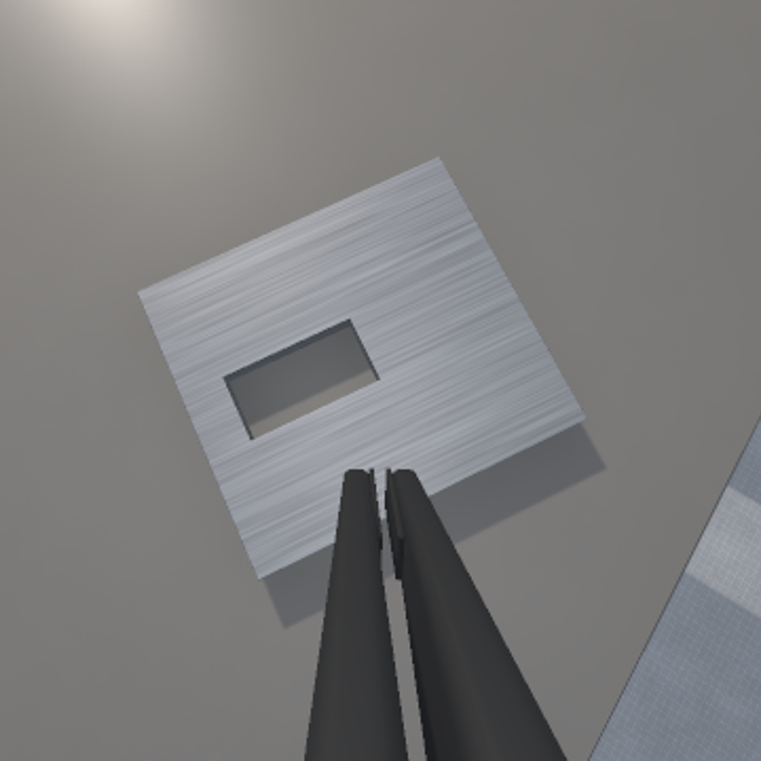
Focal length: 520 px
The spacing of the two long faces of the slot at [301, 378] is 2.9 centimetres.
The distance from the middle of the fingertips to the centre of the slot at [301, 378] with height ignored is 5.0 centimetres.
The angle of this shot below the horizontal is 79°.
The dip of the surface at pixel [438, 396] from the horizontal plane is 0°.
